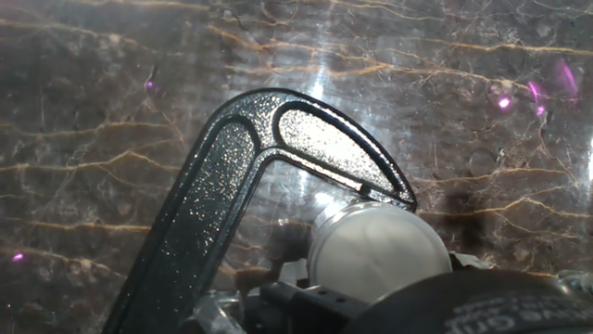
Q: Give me the depth of pixel (50, 243).
A. 10.7 inches
B. 6.0 inches
A: A
Q: What depth would a depth sensor at the camera report for pixel (434, 189)?
A. 5.6 inches
B. 10.8 inches
A: B
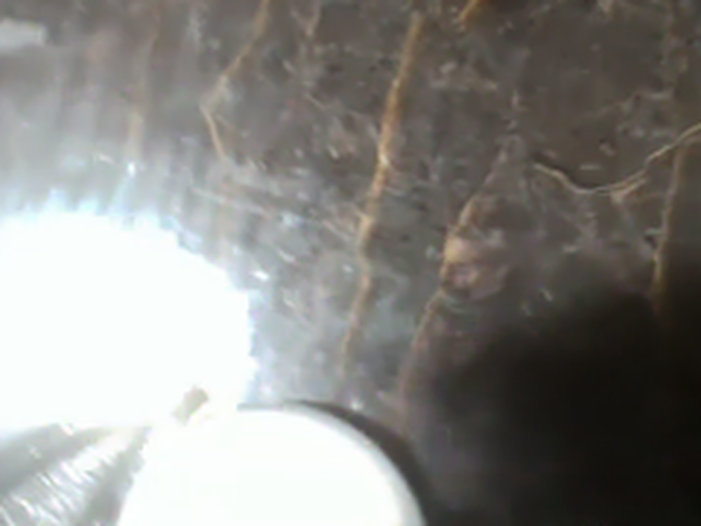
Q: Give me the depth of pixel (480, 51).
A. 9.2 inches
B. 6.0 inches
C. 14.2 inches
A: C
Q: What depth would a depth sensor at the camera report for pixel (588, 33)?
A. 26.0 inches
B. 14.3 inches
A: B
